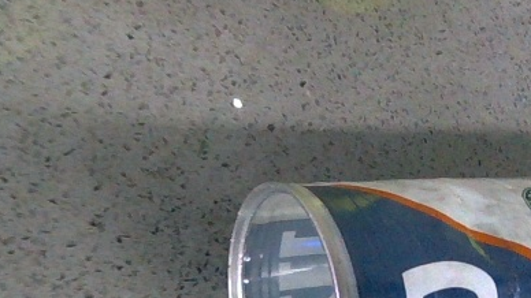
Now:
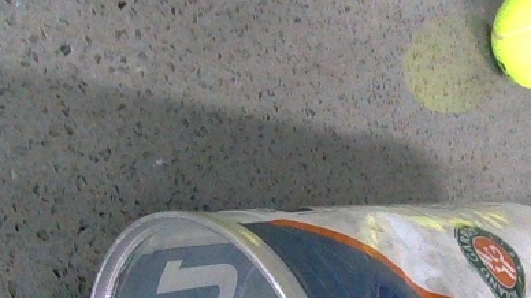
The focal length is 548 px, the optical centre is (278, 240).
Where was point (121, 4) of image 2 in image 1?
[302, 83]
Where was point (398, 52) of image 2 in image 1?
out of view
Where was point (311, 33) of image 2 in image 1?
[452, 60]
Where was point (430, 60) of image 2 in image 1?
out of view
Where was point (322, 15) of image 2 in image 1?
[460, 42]
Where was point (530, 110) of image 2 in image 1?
out of view
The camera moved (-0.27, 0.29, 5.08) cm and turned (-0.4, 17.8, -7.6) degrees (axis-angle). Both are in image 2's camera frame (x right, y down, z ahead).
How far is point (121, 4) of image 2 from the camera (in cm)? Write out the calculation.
Match in image 1: (302, 83)
Lens distortion: small
Without the rotation = (302, 83) rotated by (0.4, -17.8, 7.6) degrees = (151, 67)
Disparity in y = 67 - 4 = 63 px
Pixels from centre = 67 - 240 = -173 px
Depth = (focal length · move down - pixels from centre · move ahead) / disparity = (548 · 0.29 - (-173) · 5.08) / 63 = (158.92 - (-878.84)) / 63 = 1037.76 / 63 = 16.5 cm
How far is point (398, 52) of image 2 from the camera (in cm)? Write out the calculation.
Match in image 1: out of view, so can't triangulate
Depth ≈ 26.6 cm
